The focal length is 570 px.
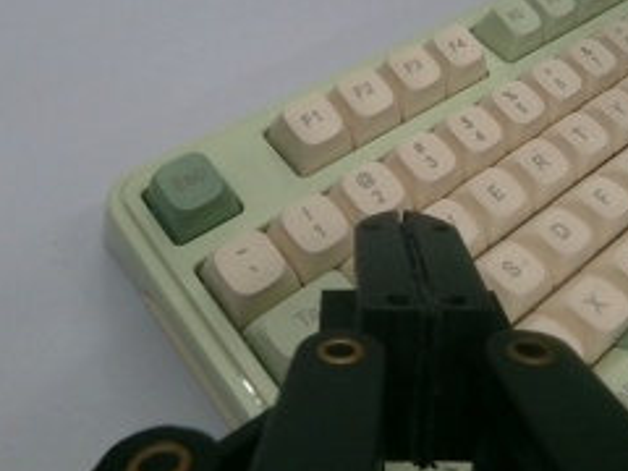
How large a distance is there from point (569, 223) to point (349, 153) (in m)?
0.062

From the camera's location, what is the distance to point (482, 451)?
7.1 cm

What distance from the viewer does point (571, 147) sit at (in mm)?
162

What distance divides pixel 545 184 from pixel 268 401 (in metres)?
0.094

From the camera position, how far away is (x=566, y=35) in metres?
0.195

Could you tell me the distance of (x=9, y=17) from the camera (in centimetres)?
24.2

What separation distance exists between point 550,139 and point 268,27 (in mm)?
132

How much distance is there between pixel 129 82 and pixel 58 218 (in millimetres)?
66

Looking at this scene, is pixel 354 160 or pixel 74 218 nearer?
pixel 354 160

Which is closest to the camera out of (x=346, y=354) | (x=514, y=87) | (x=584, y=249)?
(x=346, y=354)

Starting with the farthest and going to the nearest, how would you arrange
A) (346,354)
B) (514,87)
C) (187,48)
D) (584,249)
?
(187,48), (514,87), (584,249), (346,354)

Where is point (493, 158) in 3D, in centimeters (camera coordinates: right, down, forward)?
(5.1, -2.2, 16.0)

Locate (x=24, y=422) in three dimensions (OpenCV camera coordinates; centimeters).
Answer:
(-7.2, 4.7, 14.5)

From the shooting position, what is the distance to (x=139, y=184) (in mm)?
151

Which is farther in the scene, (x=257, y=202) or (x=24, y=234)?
(x=24, y=234)

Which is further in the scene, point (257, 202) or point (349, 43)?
point (349, 43)

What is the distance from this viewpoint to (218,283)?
13.3 centimetres

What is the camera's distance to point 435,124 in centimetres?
16.8

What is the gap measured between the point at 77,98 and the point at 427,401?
18.8 cm

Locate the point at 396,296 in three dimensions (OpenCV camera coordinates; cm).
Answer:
(1.1, 0.8, 7.4)

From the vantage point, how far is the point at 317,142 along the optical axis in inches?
6.01

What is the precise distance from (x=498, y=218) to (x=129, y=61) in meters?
0.159

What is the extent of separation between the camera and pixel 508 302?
0.437 feet
